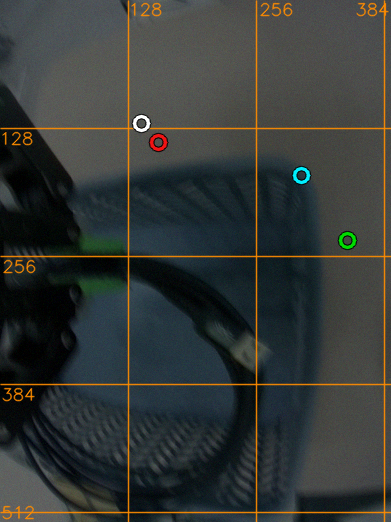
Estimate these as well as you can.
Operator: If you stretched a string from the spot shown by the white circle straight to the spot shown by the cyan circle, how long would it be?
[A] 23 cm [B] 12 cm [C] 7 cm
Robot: A
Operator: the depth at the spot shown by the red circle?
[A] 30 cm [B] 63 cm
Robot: A
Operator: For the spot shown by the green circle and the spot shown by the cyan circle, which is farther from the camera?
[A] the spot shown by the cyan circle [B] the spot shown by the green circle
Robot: B
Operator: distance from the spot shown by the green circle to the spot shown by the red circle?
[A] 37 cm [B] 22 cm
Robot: B
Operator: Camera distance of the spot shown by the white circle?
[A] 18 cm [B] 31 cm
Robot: B
